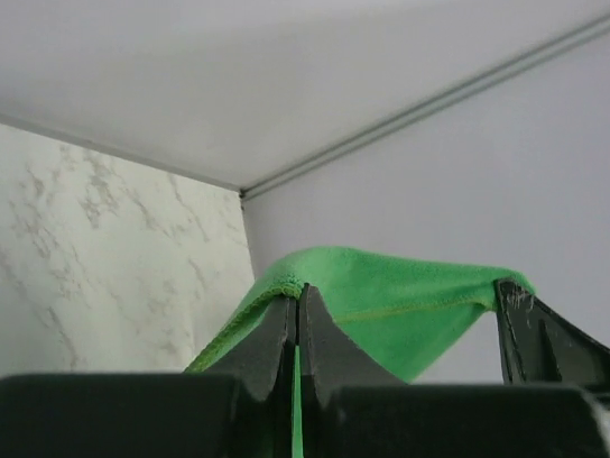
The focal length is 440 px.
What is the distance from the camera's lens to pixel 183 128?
0.752 metres

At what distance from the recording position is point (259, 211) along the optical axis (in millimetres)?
1048

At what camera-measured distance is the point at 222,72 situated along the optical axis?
0.641 meters

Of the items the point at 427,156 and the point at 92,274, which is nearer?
the point at 92,274

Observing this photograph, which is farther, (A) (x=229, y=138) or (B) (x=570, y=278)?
(A) (x=229, y=138)

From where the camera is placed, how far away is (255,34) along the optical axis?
1.923 feet

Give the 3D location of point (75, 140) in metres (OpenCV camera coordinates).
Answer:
(-0.361, -0.138, 0.690)

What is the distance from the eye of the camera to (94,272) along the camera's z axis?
0.640m

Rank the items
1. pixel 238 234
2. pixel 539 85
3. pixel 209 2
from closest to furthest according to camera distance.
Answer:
pixel 209 2
pixel 539 85
pixel 238 234

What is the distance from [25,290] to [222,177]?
1.601ft

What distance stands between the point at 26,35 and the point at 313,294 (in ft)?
1.779

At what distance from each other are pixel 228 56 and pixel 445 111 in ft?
1.423

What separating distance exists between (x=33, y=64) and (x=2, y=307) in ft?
0.982

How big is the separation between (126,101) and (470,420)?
2.318ft

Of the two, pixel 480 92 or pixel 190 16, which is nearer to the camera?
pixel 190 16

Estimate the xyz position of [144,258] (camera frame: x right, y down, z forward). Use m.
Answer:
(-0.266, 0.049, 0.724)

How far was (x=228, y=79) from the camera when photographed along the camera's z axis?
26.01 inches

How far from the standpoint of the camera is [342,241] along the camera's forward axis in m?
0.927

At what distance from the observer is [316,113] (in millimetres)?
809

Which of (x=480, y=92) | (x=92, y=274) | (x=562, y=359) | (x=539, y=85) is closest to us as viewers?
(x=562, y=359)

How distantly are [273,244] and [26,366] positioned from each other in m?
0.579

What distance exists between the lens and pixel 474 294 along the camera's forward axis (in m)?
0.304

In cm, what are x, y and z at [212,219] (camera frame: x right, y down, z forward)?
(-19.0, -1.9, 90.3)
